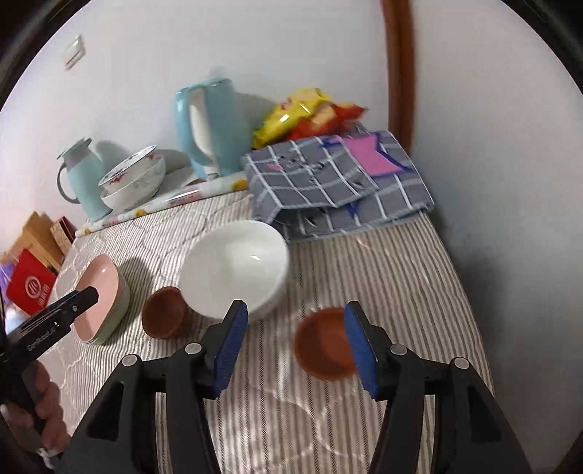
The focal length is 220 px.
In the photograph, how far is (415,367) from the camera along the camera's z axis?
0.063 metres

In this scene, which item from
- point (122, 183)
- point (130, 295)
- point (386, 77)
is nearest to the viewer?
point (130, 295)

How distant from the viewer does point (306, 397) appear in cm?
18.3

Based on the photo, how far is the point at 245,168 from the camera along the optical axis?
34.2 cm

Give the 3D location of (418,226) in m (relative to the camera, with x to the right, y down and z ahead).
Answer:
(0.178, -0.032, 0.293)

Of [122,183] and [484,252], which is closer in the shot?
[484,252]

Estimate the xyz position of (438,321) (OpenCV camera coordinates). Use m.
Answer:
(0.160, 0.081, 0.207)

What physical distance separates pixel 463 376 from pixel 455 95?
43.8 centimetres

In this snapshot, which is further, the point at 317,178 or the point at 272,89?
the point at 272,89

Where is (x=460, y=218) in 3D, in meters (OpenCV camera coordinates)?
(0.327, -0.060, 0.358)

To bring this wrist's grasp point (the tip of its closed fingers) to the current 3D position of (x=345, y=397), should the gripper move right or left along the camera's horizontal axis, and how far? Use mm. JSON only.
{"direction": "right", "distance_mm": 46}

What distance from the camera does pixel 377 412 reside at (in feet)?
0.529

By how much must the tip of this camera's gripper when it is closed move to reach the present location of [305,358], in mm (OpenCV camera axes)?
(7, 64, 60)

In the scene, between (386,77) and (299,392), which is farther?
(386,77)

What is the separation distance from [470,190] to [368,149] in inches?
8.14

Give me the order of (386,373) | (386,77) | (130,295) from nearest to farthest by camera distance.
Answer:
(386,373) → (130,295) → (386,77)

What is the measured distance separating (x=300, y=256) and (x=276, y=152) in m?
0.184

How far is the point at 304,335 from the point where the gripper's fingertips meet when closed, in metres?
0.087

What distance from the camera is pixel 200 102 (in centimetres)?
30.7

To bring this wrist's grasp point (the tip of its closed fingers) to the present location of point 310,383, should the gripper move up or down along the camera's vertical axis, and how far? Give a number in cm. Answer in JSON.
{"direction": "down", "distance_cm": 9.5}

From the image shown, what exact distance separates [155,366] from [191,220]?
35.1 centimetres

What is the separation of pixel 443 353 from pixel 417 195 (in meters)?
0.207

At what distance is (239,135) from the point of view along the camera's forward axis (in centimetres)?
38.7

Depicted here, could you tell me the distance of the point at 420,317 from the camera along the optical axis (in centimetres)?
21.4

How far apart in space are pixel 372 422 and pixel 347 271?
0.175 meters

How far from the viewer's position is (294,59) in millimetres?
372

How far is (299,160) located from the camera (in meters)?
0.337
